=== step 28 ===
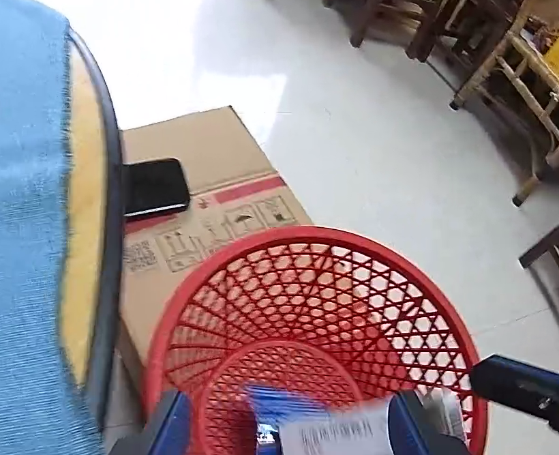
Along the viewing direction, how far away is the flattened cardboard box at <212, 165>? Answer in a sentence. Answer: It's about 51.1 cm away.
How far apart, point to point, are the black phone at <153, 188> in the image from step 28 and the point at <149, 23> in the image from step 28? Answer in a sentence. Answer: It comes to 132.9 cm.
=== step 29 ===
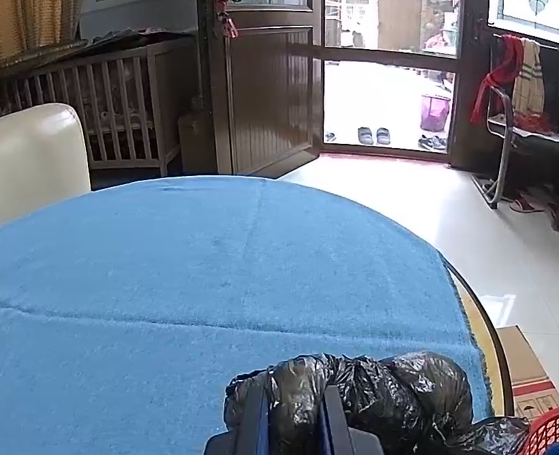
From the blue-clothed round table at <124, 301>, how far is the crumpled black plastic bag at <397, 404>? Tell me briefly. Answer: Looks like 42.4 cm.
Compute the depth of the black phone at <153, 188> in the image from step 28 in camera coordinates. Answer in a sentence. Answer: The camera is 46.2 cm from the black phone at <153, 188> in the image from step 28.
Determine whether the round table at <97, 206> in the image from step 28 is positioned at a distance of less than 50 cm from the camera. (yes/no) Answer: yes
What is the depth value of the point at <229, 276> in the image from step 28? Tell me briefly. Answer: Maybe 30.8 cm.
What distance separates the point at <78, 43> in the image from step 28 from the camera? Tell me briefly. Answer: About 32.4 cm.
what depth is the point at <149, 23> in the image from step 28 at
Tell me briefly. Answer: Roughly 147.5 cm.
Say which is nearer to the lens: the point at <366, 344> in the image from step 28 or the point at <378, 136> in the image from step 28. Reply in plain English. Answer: Going with the point at <366, 344> in the image from step 28.
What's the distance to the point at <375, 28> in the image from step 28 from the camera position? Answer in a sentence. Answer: It's about 186.4 cm away.
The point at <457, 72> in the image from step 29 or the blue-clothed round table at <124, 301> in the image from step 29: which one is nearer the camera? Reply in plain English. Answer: Looks like the blue-clothed round table at <124, 301> in the image from step 29.
